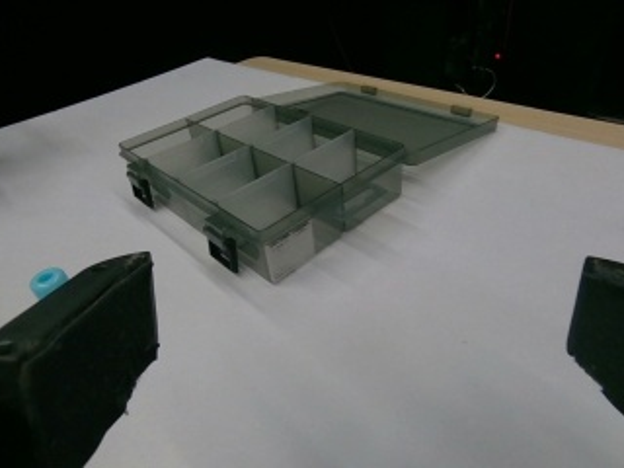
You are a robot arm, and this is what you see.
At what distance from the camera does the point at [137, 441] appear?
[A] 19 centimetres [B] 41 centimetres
A
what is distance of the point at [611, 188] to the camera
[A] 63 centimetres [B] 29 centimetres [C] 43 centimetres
B
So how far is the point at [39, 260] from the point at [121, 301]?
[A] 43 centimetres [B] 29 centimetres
B
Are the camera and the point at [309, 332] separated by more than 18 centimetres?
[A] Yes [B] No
A
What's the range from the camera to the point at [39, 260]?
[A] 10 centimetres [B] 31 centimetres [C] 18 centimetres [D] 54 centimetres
B
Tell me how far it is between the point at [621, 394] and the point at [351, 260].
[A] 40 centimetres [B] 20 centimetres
B
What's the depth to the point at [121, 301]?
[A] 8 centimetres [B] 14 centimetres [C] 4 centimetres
A
